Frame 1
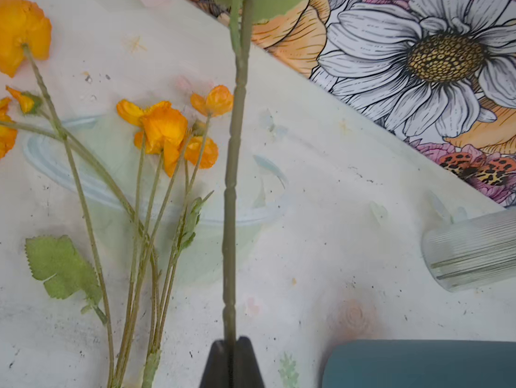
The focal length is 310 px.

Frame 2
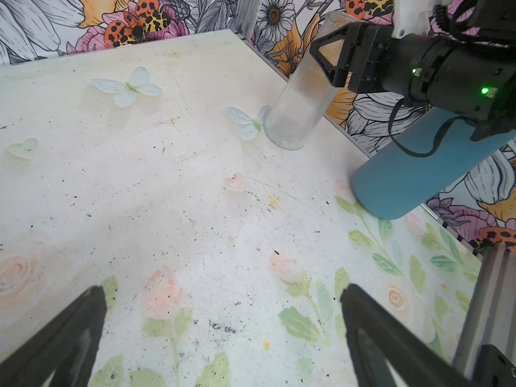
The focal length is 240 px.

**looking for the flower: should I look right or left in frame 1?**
left

